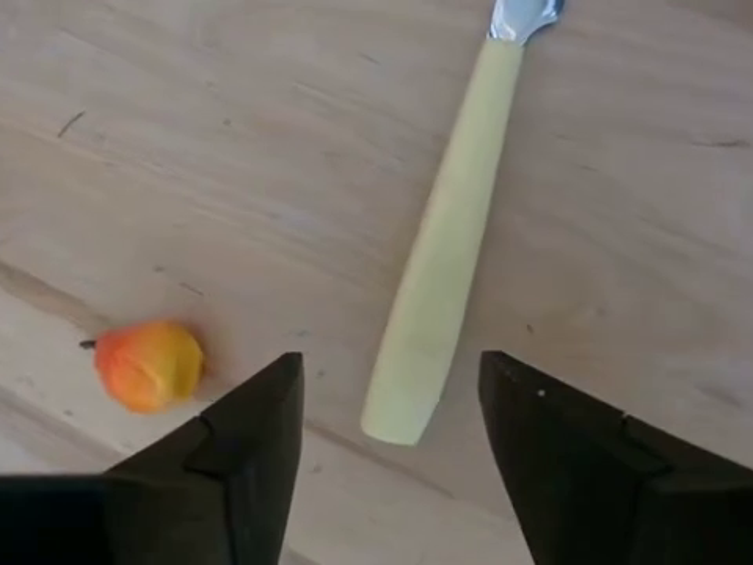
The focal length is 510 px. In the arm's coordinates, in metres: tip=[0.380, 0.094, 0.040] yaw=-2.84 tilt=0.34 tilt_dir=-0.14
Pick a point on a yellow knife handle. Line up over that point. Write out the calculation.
Yellow knife handle: pixel (441, 283)
Spot straight below the gripper: (414, 329)
Offset right in the picture ≈ 0.006 m
Offset up in the picture ≈ 0.013 m
Picture right, in the arm's axes = (cos(yaw), sin(yaw)) = (cos(-2.84), sin(-2.84)) = (-0.955, -0.297)
Picture up, in the arm's axes = (-sin(yaw), cos(yaw)) = (0.297, -0.955)
Move = offset right × picture right + offset up × picture up = 0.006 × (-0.955, -0.297) + 0.013 × (0.297, -0.955) = (-0.002, -0.014) m
Goal = tip + move = (0.380, 0.094) + (-0.002, -0.014) = (0.378, 0.080) m
Distance to move = √((-0.002)² + (-0.014)²) = 0.014 m
Already lined up (within 0.02 m)? 0.014 < 0.02, so yes
